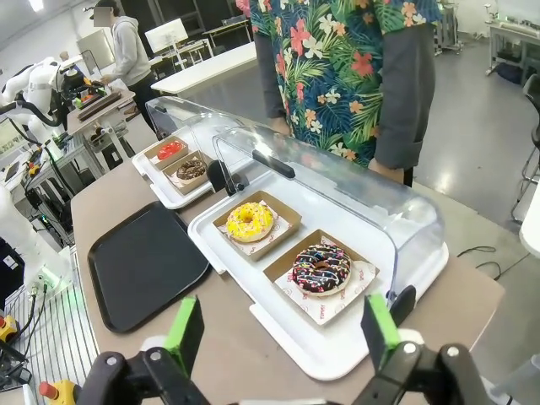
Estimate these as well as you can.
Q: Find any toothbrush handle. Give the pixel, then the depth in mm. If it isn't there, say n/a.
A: n/a
